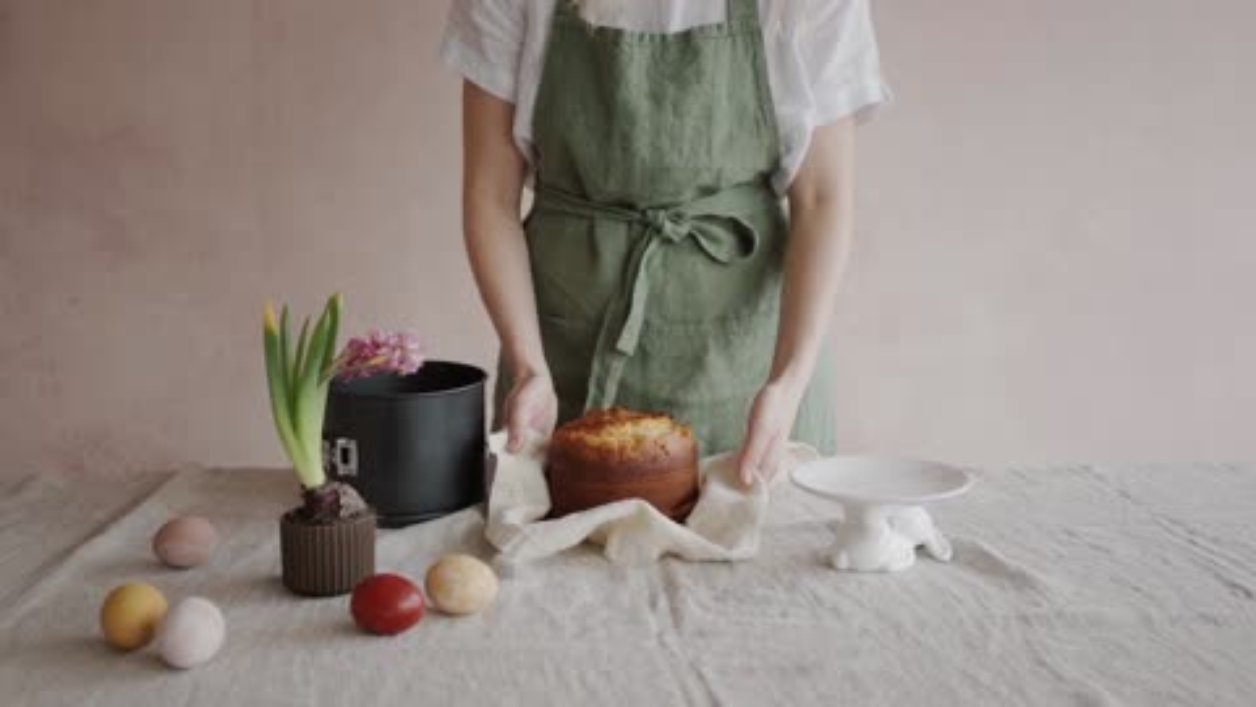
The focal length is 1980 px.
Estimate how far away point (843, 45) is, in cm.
207.0
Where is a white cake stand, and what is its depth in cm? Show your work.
Position in the image: (883, 506)
Endpoints: (794, 480), (948, 543)
Size in the image = √((948 − 794)² + (543 − 480)²) = 166 px
Physical size ≈ 14.5 cm
Depth = focal length × physical size ÷ size in the image = 1980 × 14.5 ÷ 166 = 173.0 cm
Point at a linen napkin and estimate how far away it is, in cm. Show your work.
Position in the image: (626, 519)
Endpoints: (488, 514), (762, 514)
Size in the image = 762 − 488 = 274 px
Physical size ≈ 24.4 cm
Depth = focal length × physical size ÷ size in the image = 1980 × 24.4 ÷ 274 = 176.3 cm
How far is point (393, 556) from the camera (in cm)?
175.2
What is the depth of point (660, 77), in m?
2.079
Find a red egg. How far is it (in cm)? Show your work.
Position in the image: (385, 603)
Endpoints: (349, 606), (422, 603)
Size in the image = √((422 − 349)² + (606 − 603)²) = 73 px
Physical size ≈ 5.8 cm
Depth = focal length × physical size ÷ size in the image = 1980 × 5.8 ÷ 73 = 157.3 cm
